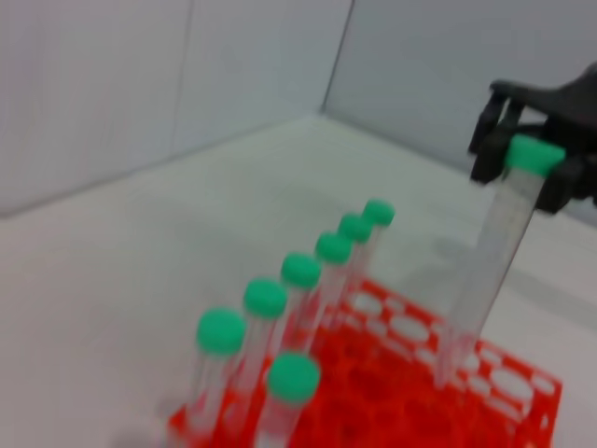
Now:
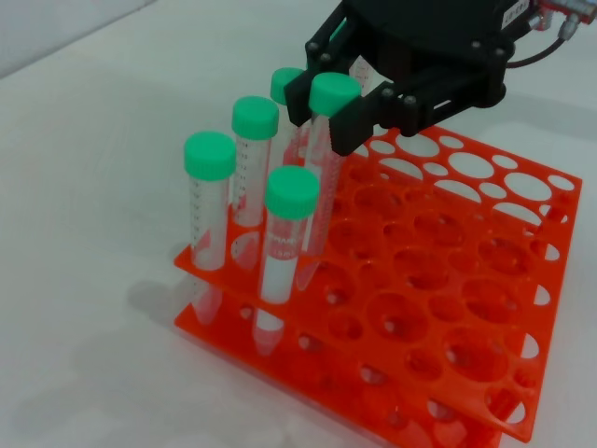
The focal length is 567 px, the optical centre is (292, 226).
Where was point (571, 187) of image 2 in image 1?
[551, 388]
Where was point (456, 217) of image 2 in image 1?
[442, 408]
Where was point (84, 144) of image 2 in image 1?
[95, 285]
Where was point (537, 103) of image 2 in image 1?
[522, 293]
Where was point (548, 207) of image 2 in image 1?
[529, 407]
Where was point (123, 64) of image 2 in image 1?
[143, 212]
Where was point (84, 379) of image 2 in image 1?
out of view
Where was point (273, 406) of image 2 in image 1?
out of view
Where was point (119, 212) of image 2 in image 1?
[117, 358]
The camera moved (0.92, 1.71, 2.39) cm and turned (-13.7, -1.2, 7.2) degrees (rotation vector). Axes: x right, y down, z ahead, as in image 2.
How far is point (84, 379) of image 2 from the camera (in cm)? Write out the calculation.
Match in image 1: out of view, so can't triangulate
Depth: about 26.5 cm
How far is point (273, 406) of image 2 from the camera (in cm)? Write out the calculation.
Match in image 1: out of view, so can't triangulate
Depth: about 26.9 cm
